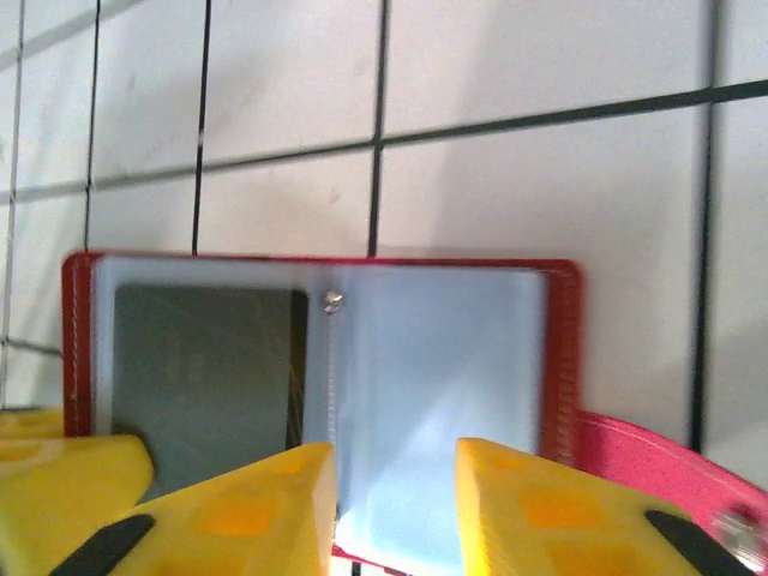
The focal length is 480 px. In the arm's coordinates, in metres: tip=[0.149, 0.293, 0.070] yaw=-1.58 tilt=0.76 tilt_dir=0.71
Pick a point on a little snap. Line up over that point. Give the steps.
Little snap: pixel (333, 301)
Spot straight below the gripper: (491, 421)
Error right in the image: about -0.050 m
Error up in the image: about 0.037 m
Image right, in the arm's axes = (cos(yaw), sin(yaw)) = (cos(-1.58), sin(-1.58)) = (-0.009, -1.000)
Image up, in the arm's axes = (-sin(yaw), cos(yaw)) = (1.000, -0.009)
Move = error right * image right + error up * image up = -0.050 * (-0.009, -1.000) + 0.037 * (1.000, -0.009) = (0.037, 0.050) m
Target = tip + move = (0.149, 0.293) + (0.037, 0.050) = (0.186, 0.343) m
Distance to move = sqrt(0.037^2 + 0.050^2) = 0.062 m
Already lined up (within 0.02 m)? 0.062 >= 0.02, so no
